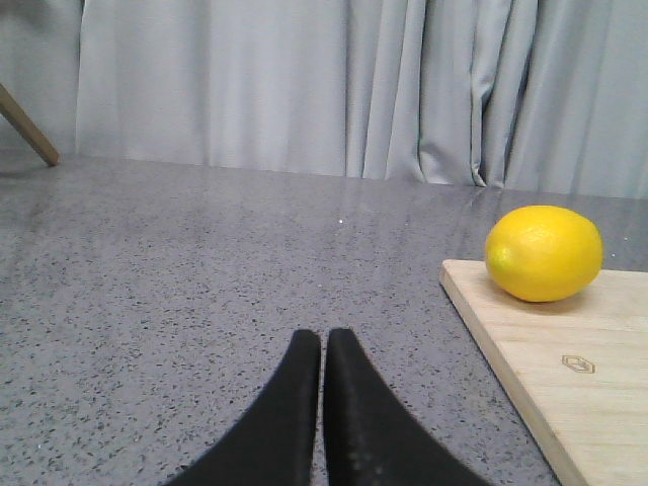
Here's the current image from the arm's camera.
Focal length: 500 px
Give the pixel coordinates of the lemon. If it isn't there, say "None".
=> <544, 253>
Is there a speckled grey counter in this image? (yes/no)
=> yes
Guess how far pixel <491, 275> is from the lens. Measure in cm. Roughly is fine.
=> 34 centimetres
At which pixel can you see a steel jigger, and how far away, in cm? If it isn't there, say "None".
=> None
